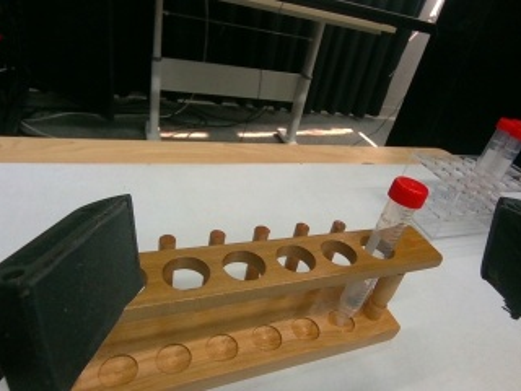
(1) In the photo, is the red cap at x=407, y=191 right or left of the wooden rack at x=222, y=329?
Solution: Right
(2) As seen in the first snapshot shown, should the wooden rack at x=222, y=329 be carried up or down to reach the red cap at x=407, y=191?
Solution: Up
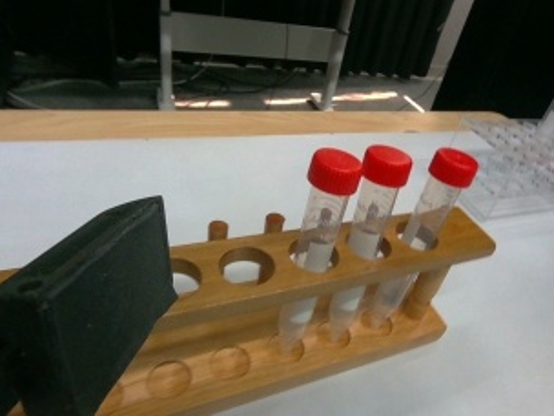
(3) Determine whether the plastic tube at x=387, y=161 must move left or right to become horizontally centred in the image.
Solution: Left
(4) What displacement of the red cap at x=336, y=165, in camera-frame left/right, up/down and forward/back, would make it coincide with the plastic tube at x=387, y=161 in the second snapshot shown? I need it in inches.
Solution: Right 0.8 inches; up 0.1 inches; forward 0.4 inches
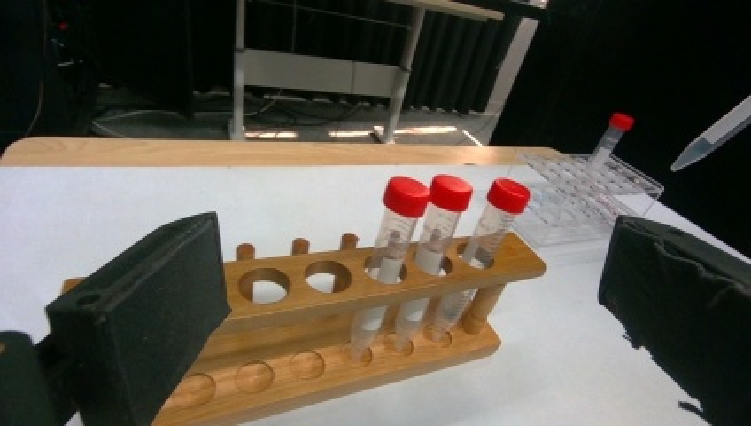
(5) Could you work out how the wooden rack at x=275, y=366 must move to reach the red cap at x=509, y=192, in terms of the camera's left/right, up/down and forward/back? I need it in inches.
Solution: Right 4.9 inches; up 3.8 inches; back 0.7 inches
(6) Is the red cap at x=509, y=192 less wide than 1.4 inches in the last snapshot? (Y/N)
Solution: Y
